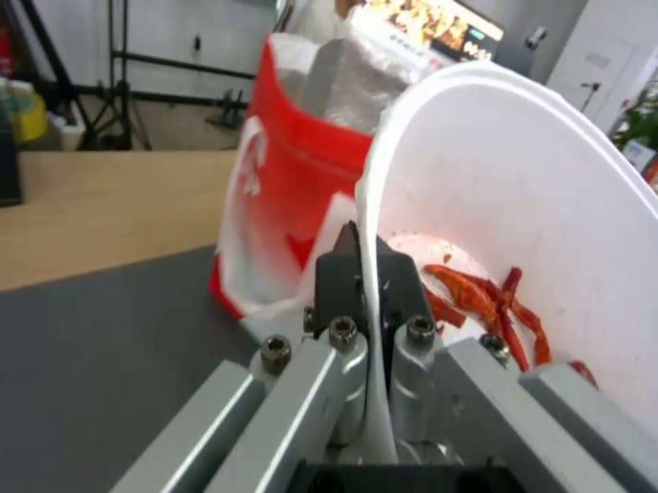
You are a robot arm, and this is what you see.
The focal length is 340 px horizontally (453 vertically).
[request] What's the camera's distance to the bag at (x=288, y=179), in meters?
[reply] Approximately 0.252 meters
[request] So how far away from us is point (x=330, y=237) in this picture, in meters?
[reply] Approximately 0.237 meters
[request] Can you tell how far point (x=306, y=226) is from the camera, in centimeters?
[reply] Approximately 26.1 centimeters
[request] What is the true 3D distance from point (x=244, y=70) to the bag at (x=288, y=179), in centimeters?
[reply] Approximately 314.5 centimeters
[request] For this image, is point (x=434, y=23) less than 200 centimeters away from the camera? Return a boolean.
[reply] True
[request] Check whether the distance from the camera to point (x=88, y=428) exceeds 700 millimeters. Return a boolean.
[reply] False
